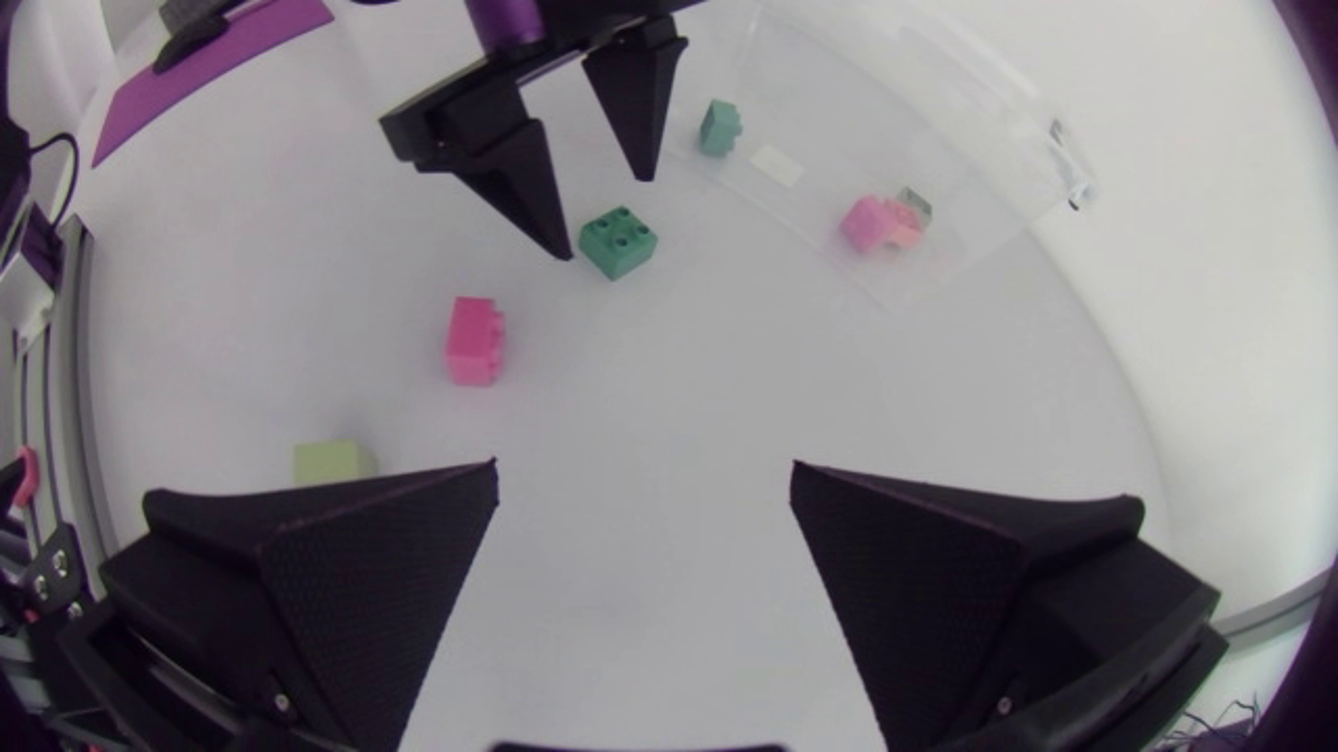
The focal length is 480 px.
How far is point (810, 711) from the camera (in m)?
0.18
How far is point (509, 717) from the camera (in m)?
0.15
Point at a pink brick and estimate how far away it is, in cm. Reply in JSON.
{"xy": [475, 337], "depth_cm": 20.0}
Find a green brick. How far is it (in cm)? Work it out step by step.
Pixel: (619, 241)
Edges: (596, 262), (639, 219)
Apparent size = sqrt((639 - 596)^2 + (262 - 219)^2) = 61 px
Real size: about 3.5 cm
Distance = focal length * real size / apparent size = 480 * 3.5 / 61 = 27.5 cm
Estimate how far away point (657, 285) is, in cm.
27.4
